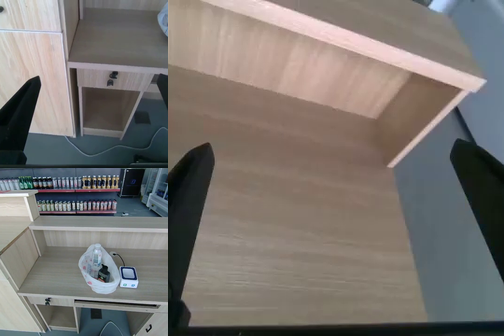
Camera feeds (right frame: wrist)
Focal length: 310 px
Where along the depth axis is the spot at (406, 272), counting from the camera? I'd say 57 centimetres.
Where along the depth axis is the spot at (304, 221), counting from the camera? I'd say 52 centimetres.
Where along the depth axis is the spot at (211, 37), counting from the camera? I'd say 55 centimetres.
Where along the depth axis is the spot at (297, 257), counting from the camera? I'd say 48 centimetres.
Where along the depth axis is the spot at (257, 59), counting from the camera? I'd say 60 centimetres.
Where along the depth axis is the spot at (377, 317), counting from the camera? I'd say 49 centimetres.
